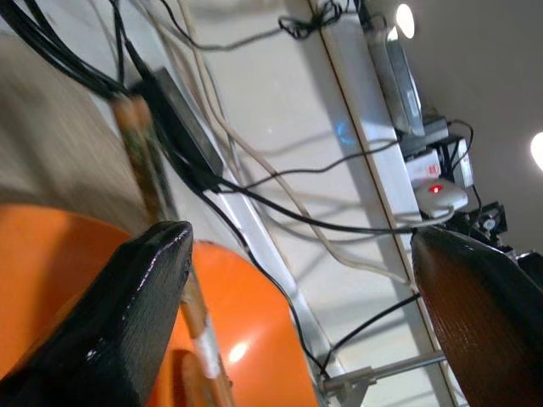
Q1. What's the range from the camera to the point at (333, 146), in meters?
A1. 0.441m

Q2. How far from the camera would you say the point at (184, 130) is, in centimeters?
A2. 36.1cm

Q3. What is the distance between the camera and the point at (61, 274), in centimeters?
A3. 15.4cm

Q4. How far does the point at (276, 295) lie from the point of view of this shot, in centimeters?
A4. 28.4cm

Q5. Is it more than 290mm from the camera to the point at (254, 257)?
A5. yes

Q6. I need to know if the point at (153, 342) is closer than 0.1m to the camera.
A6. yes

